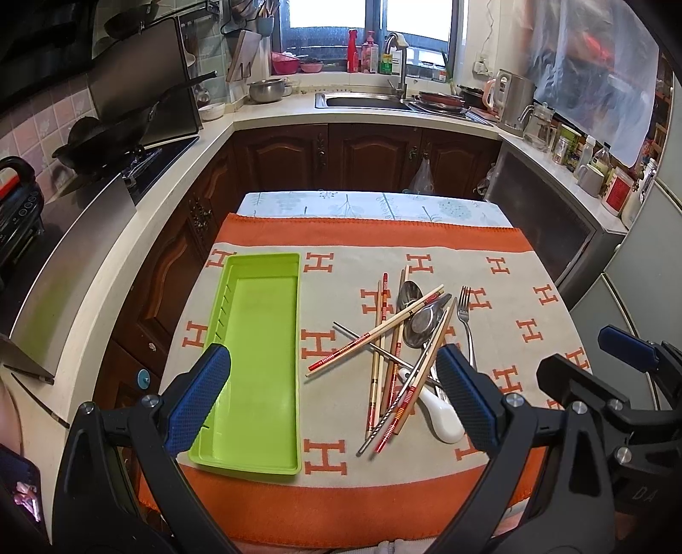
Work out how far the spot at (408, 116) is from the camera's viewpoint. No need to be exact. Close to 83 cm.
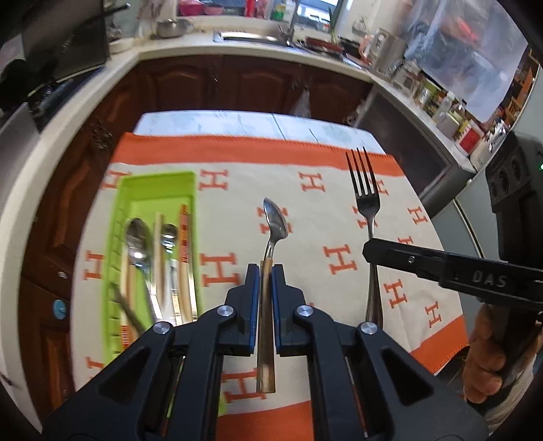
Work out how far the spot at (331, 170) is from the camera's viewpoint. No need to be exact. Close to 41 cm.
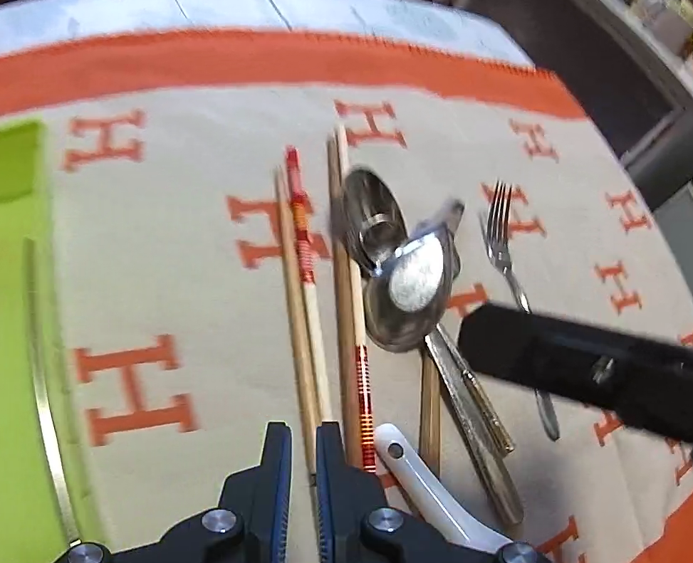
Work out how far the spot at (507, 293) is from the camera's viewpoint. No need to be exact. Close to 26 cm.
